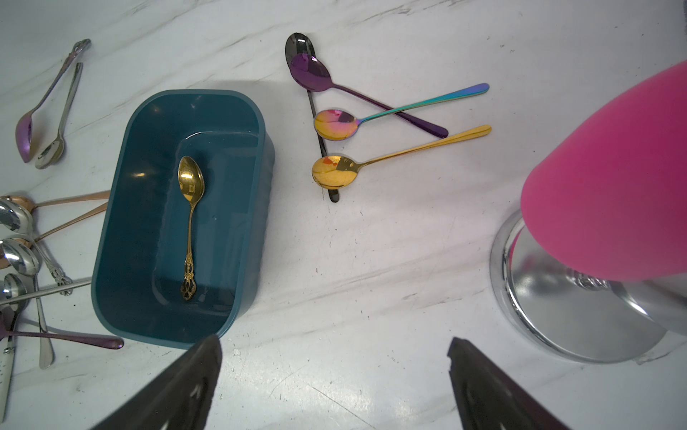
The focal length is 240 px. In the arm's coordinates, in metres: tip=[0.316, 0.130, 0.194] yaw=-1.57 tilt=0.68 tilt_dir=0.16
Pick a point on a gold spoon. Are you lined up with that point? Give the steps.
Gold spoon: pixel (335, 169)
Where the gripper would land, going straight down: (354, 299)
Error right in the image ≈ -0.019 m
Error up in the image ≈ 0.134 m
Image right, in the arm's axes = (cos(yaw), sin(yaw)) = (cos(-1.57), sin(-1.57)) = (0.001, -1.000)
Image up, in the arm's axes = (-sin(yaw), cos(yaw)) = (1.000, 0.001)
Move = error right × image right + error up × image up = -0.019 × (0.001, -1.000) + 0.134 × (1.000, 0.001) = (0.134, 0.019) m
New position = tip + move = (0.316, 0.130) + (0.134, 0.019) = (0.450, 0.149) m
Length of the move = √(0.134² + 0.019²) = 0.135 m
Lined up (within 0.02 m)? 0.135 ≥ 0.02, so no
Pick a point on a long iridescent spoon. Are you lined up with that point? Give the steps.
Long iridescent spoon: pixel (337, 124)
Where the gripper would land, going straight down: (354, 299)
Error right in the image ≈ -0.017 m
Error up in the image ≈ 0.187 m
Image right, in the arm's axes = (cos(yaw), sin(yaw)) = (cos(-1.57), sin(-1.57)) = (0.001, -1.000)
Image up, in the arm's axes = (-sin(yaw), cos(yaw)) = (1.000, 0.001)
Move = error right × image right + error up × image up = -0.017 × (0.001, -1.000) + 0.187 × (1.000, 0.001) = (0.187, 0.017) m
New position = tip + move = (0.316, 0.130) + (0.187, 0.017) = (0.503, 0.147) m
Length of the move = √(0.187² + 0.017²) = 0.188 m
Lined up (within 0.02 m)? 0.188 ≥ 0.02, so no
